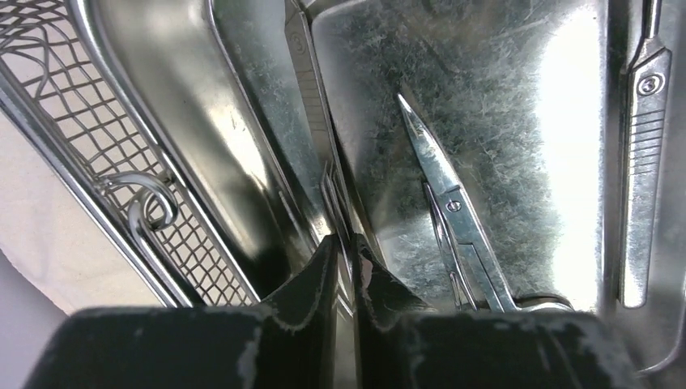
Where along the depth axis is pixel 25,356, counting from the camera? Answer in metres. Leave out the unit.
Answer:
0.284
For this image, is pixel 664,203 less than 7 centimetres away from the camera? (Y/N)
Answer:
N
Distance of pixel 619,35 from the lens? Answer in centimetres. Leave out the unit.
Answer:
10.0
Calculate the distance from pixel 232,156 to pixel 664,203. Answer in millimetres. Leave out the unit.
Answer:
159
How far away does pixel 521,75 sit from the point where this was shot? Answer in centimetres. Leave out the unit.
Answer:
11.1
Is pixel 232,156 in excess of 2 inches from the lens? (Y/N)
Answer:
Y
